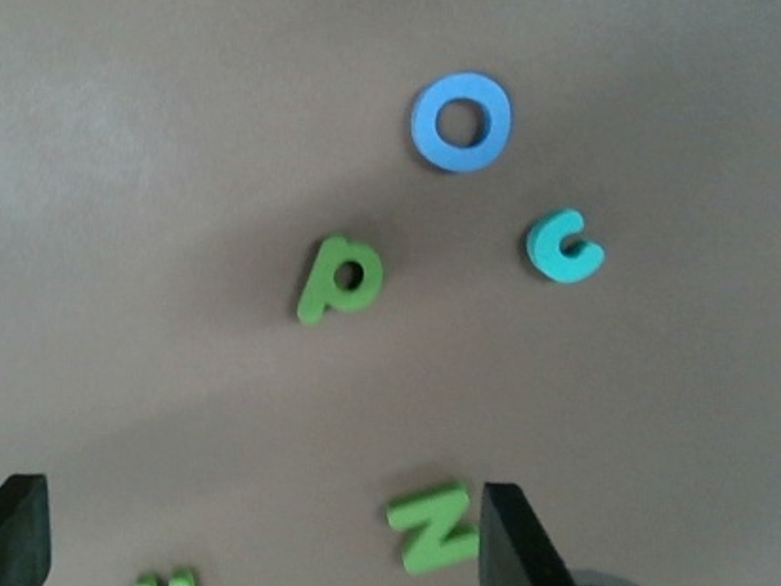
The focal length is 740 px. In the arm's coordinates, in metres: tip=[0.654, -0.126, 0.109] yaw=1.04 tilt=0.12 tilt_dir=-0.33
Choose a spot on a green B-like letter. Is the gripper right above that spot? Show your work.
Green B-like letter: pixel (325, 293)
Going straight down, the gripper lands at: (275, 350)
Offset right in the image ≈ 0.018 m
Offset up in the image ≈ 0.023 m
Image right, in the arm's axes = (cos(yaw), sin(yaw)) = (cos(1.04), sin(1.04)) = (0.506, 0.862)
Image up, in the arm's axes = (-sin(yaw), cos(yaw)) = (-0.862, 0.506)
Move = offset right × image right + offset up × image up = 0.018 × (0.506, 0.862) + 0.023 × (-0.862, 0.506) = (-0.011, 0.027) m
Goal = tip + move = (0.654, -0.126) + (-0.011, 0.027) = (0.643, -0.099) m
Distance to move = √((-0.011)² + 0.027²) = 0.029 m
Lined up (within 0.02 m)? 0.029 ≥ 0.02, so no
